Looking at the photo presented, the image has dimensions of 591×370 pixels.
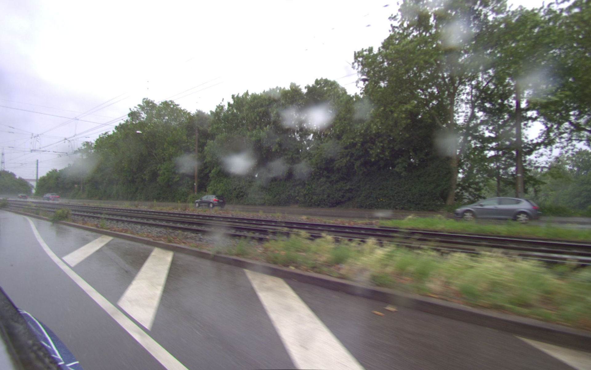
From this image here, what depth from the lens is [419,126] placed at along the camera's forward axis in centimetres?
2606

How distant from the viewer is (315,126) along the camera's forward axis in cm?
3460

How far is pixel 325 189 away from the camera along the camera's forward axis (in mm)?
31414

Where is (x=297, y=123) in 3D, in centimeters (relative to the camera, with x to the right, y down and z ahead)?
(74, -681, 3560)

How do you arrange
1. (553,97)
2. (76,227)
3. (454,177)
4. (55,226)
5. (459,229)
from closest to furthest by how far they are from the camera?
(459,229)
(76,227)
(55,226)
(553,97)
(454,177)

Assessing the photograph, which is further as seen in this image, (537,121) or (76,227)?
(537,121)

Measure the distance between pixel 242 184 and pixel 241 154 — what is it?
4094 mm

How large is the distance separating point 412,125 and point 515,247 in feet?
65.7

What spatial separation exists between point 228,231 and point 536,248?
9868 millimetres

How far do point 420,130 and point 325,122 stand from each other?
12051mm

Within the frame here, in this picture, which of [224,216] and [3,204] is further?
[3,204]

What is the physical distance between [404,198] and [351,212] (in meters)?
4.77

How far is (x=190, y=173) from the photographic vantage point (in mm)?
48561

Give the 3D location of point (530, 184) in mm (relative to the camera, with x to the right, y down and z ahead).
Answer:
(19161, 26, 24567)

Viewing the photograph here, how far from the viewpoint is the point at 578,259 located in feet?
20.3

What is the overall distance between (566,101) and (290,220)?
16043mm

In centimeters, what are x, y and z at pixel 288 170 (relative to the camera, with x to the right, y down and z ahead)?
(-31, -152, 3447)

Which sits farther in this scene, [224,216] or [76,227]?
[224,216]

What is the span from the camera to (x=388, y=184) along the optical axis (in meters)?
27.6

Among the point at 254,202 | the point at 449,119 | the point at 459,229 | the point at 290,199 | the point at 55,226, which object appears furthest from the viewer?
the point at 254,202

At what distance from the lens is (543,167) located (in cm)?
2483

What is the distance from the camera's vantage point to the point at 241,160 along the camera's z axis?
3886cm

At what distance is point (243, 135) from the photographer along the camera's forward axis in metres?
39.9
